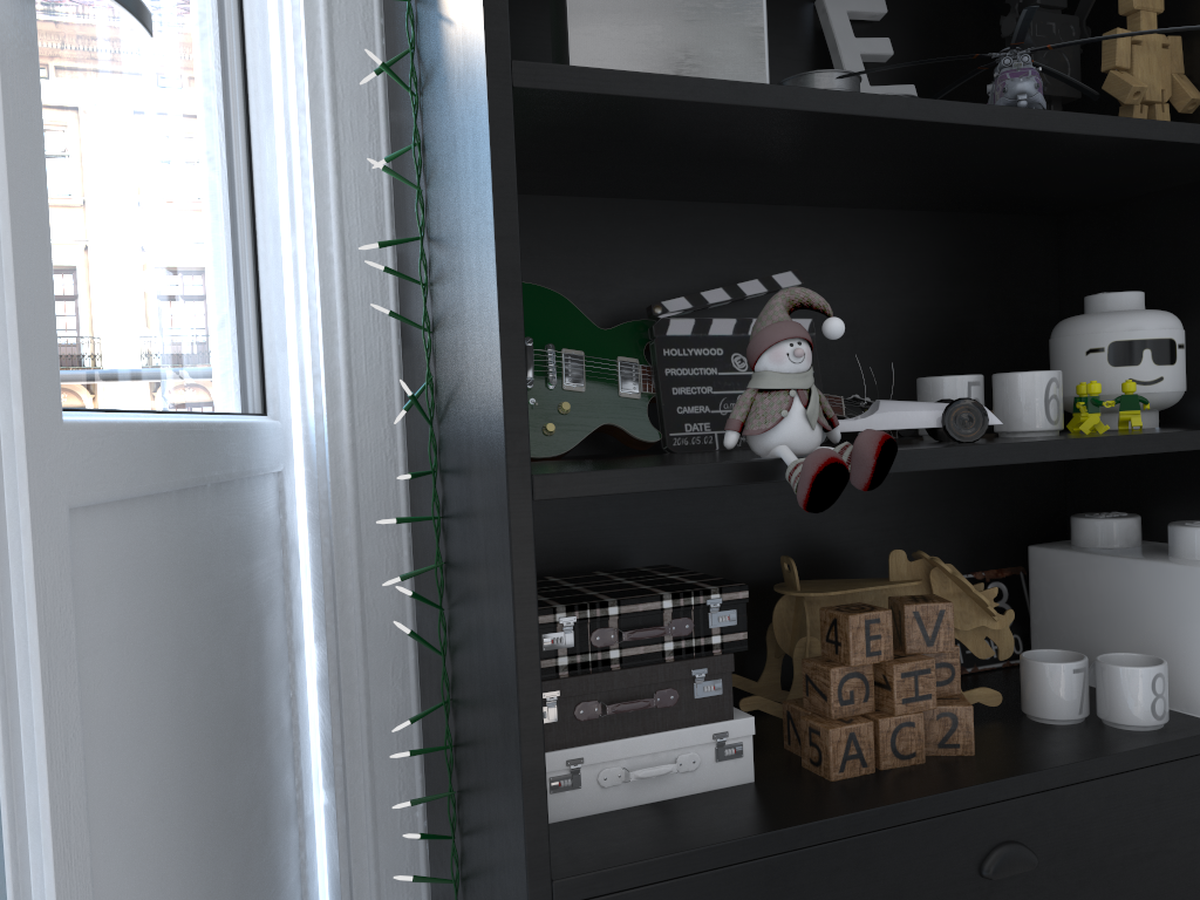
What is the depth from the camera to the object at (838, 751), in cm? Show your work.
Opposite edges: (801, 747), (874, 747)
Physical size across the line of sight ≈ 6.9 cm
Apparent size = 874 - 801 = 73 px
Focal length ≈ 1040 px
Depth = focal length * physical size / apparent size = 1040 * 6.9 / 73 = 98.3 cm
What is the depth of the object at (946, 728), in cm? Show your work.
Opposite edges: (963, 693), (963, 755)
Physical size across the line of sight ≈ 6.2 cm
Apparent size = 755 - 693 = 62 px
Depth = focal length * physical size / apparent size = 1040 * 6.2 / 62 = 104.0 cm
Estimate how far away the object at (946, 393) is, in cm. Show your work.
Opposite edges: (917, 398), (984, 398)
Physical size across the line of sight ≈ 7.1 cm
Apparent size = 984 - 917 = 67 px
Depth = focal length * physical size / apparent size = 1040 * 7.1 / 67 = 110.2 cm
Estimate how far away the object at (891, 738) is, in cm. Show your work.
Opposite edges: (864, 715), (923, 715)
Physical size across the line of sight ≈ 5.7 cm
Apparent size = 923 - 864 = 59 px
Depth = focal length * physical size / apparent size = 1040 * 5.7 / 59 = 100.5 cm
